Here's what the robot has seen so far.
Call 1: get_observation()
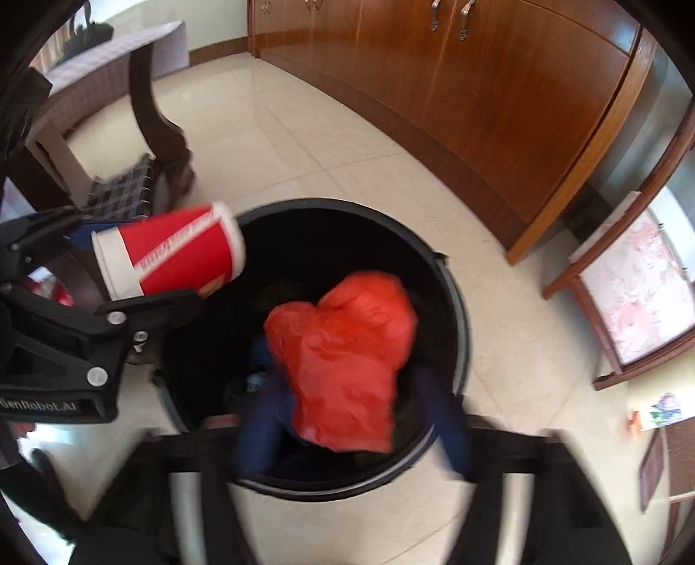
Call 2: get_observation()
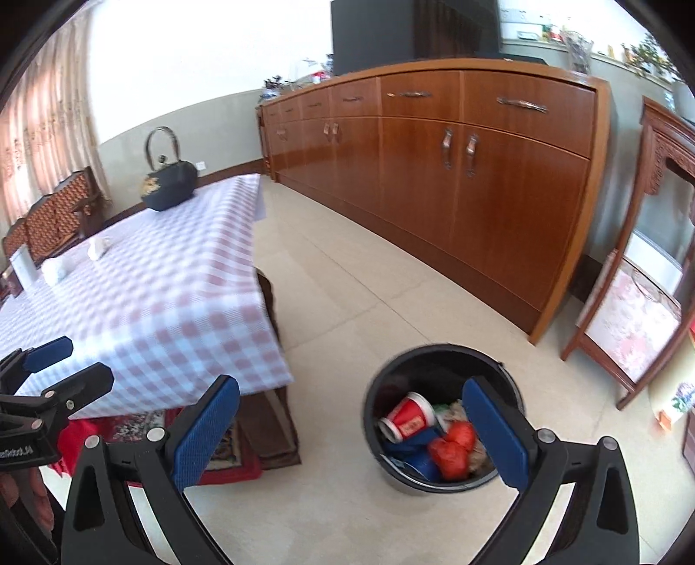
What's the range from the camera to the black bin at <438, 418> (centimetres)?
44.0 cm.
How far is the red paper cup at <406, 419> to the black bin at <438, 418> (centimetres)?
7.7 cm.
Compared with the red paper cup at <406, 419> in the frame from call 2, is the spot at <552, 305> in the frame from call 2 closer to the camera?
No.
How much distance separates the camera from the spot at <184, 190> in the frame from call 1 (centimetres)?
50.7 cm.
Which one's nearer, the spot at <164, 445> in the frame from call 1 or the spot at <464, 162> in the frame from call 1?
The spot at <164, 445> in the frame from call 1.
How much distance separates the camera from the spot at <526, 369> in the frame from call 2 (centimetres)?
61.0 cm.
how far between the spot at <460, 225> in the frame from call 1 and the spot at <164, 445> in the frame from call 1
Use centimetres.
64.5 cm.
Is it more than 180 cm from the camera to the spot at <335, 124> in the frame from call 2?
No.
